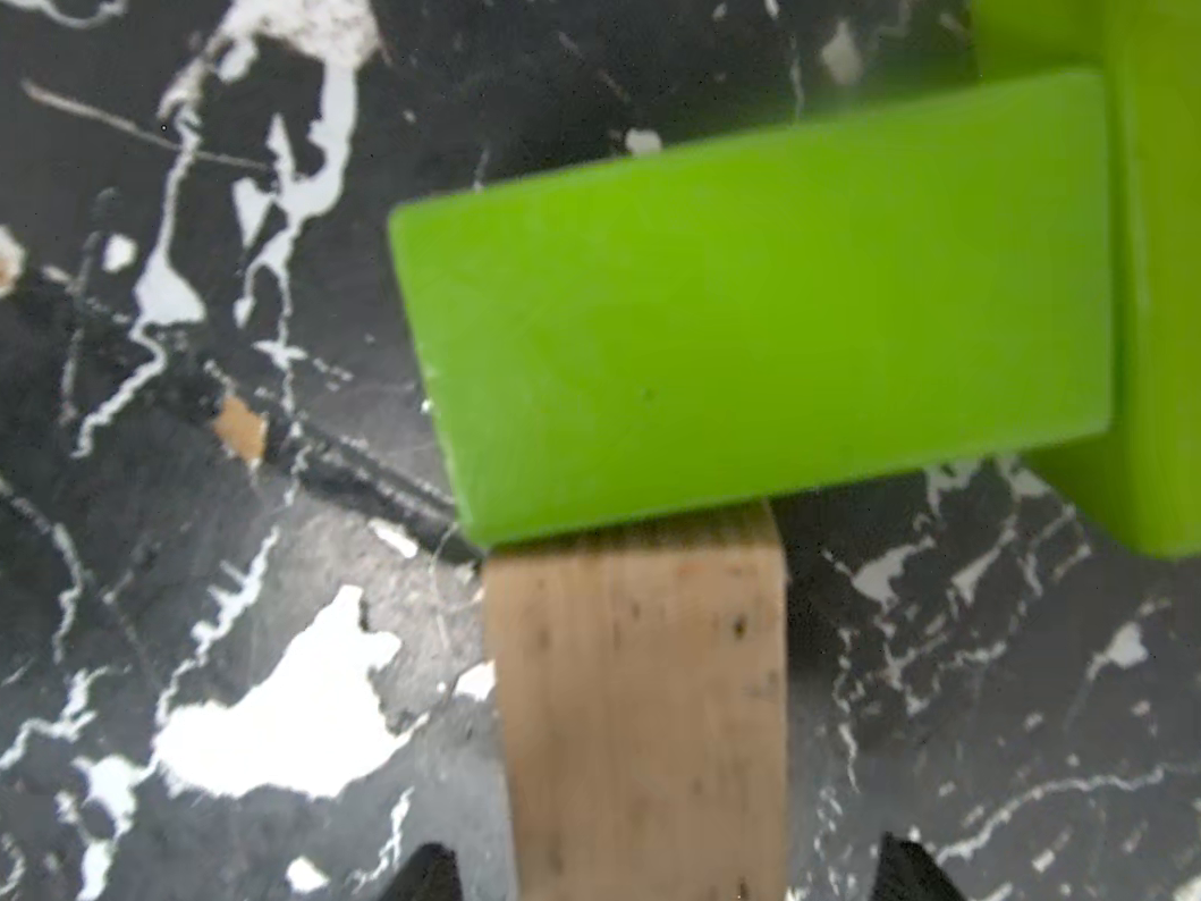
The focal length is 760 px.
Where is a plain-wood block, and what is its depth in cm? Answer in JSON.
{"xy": [640, 617], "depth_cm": 7.2}
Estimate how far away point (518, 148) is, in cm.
9.0
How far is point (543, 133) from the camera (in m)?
0.090
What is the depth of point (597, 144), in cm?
9.0
